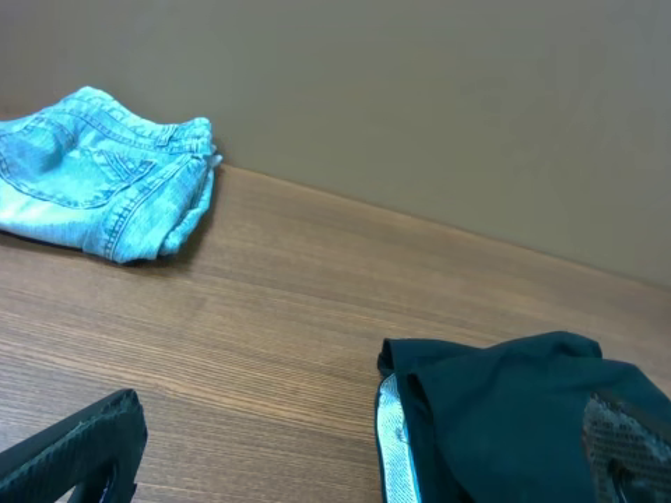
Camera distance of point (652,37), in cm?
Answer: 47.6 cm.
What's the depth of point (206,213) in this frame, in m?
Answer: 0.489 m.
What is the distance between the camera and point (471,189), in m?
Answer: 0.595 m.
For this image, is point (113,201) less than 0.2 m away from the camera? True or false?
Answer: False.
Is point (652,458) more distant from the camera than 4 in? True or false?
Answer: False.
